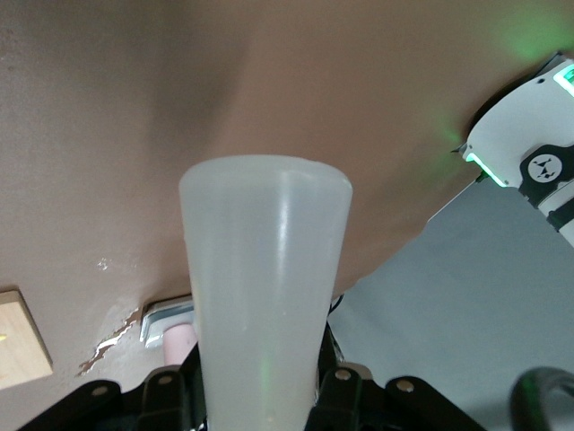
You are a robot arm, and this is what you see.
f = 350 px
Q1. I want the one farther from the camera, the spot at pixel <473, 382> or the spot at pixel <258, 285>. Answer in a sentence.
A1. The spot at pixel <473, 382> is further away.

Q2. How far off is the spot at pixel <5, 277> from whoever took this picture, in centimeters? Tell me briefly.
A2. Around 38.8 cm.

Q3. closest to cam between the spot at pixel <248, 215> and the spot at pixel <171, 227>? Answer in a sentence.
A3. The spot at pixel <248, 215> is closer.

Q4. How much is the distance from the spot at pixel <248, 215> to the spot at pixel <258, 285>, in centimeters? Tell me briefly.
A4. Just about 2.3 cm.

Q5. What's the camera's distance to the spot at pixel <78, 238>, in centimeters? Tell me briefly.
A5. Around 38.2 cm.

Q6. How far is the spot at pixel <365, 113> from where the picture was taken, in centimeters? Answer in a sentence.
A6. That's 40.3 cm.

Q7. Using depth, how far is the spot at pixel <5, 277> from the spot at pixel <365, 113>, in centimeters? Tell me briefly.
A7. Roughly 45.1 cm.

